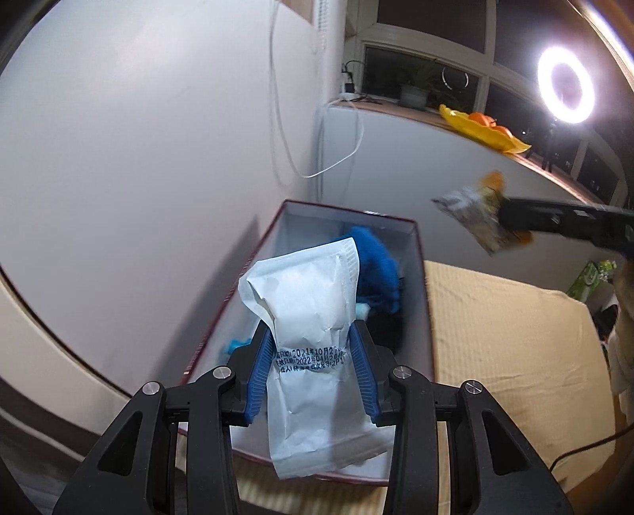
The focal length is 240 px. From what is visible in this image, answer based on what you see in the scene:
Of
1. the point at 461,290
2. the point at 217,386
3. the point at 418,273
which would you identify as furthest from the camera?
the point at 461,290

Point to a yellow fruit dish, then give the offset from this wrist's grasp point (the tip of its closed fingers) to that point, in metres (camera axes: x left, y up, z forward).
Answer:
(484,131), offset (-0.414, 0.354, 0.286)

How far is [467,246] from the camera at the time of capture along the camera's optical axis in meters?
0.64

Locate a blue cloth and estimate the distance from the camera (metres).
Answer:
(377, 262), 0.239 metres

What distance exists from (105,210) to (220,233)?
0.486ft

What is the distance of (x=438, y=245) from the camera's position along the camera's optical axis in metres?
0.67

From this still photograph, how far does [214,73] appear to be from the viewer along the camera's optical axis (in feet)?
0.49

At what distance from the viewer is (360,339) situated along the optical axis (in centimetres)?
9.6

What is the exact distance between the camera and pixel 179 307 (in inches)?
7.66

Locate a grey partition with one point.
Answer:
(456, 190)

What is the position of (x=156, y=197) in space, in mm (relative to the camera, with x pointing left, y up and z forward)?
(110, 47, 143)

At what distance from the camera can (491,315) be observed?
0.32 metres

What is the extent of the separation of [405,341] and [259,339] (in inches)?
8.23

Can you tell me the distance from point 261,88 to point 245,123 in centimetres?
5.8

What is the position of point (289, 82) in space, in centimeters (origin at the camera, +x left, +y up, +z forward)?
(3.7, 28.4, 30.5)

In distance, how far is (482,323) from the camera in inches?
12.01

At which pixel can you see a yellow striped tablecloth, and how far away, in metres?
[511, 341], 0.276 metres

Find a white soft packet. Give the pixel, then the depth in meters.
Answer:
[313, 317], 0.108 meters

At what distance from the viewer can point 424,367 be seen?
0.581ft

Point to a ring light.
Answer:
(565, 89)

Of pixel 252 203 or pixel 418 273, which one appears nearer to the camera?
pixel 418 273

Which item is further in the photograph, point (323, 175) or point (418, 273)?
point (323, 175)

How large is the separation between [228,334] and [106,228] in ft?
0.49
